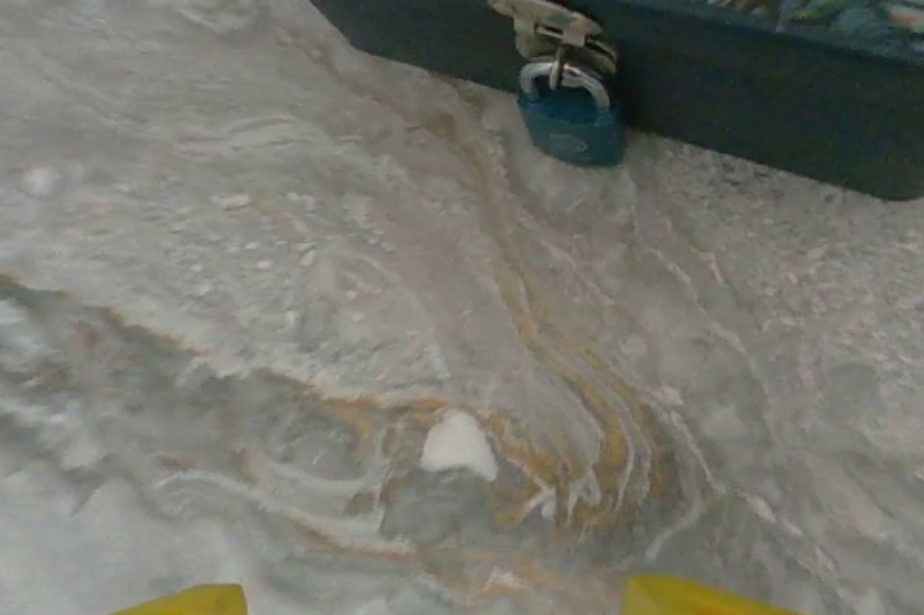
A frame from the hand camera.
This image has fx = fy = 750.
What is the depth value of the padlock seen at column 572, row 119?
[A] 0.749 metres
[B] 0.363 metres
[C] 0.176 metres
C
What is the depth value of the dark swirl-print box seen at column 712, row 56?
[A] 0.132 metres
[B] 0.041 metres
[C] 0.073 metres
A
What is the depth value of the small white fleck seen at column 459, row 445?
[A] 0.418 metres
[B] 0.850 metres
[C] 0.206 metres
C
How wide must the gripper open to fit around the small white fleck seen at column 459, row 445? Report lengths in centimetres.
1.9 centimetres
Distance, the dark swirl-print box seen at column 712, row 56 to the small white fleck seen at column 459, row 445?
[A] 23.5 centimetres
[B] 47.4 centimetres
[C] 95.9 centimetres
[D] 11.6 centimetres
D
